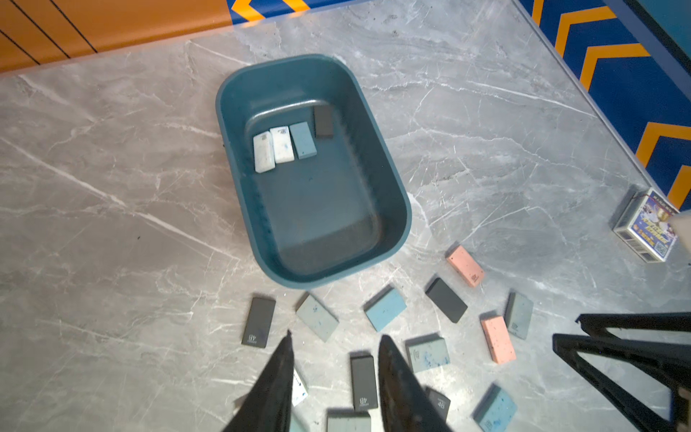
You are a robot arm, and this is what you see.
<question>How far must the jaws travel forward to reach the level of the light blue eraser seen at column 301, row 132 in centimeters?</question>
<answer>approx. 27.0 centimeters</answer>
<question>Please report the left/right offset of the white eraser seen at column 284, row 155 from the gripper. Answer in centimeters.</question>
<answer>6.8 centimeters left</answer>
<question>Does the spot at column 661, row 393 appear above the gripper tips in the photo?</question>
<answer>no</answer>
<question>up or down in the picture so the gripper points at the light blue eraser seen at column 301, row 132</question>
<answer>up</answer>
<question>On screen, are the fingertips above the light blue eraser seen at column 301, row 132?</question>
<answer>no</answer>
